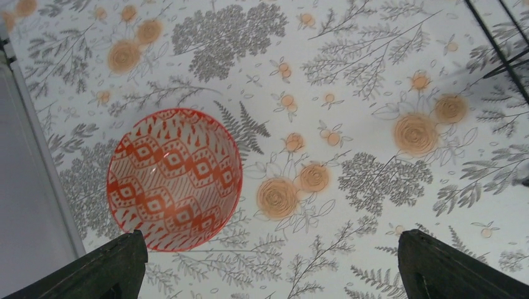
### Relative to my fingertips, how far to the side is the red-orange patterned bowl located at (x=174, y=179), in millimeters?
For the red-orange patterned bowl located at (x=174, y=179): 94 millimeters to the left.

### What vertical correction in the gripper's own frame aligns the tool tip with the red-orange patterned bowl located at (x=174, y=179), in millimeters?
The up/down move of the end effector in its own frame that lines it up with the red-orange patterned bowl located at (x=174, y=179) is 69 millimeters down.

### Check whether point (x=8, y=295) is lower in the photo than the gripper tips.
Yes.

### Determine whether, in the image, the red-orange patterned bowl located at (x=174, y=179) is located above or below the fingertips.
In the image, the red-orange patterned bowl located at (x=174, y=179) is above the fingertips.

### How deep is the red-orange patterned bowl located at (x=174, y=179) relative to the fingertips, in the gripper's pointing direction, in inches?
Looks like 6.1 inches.

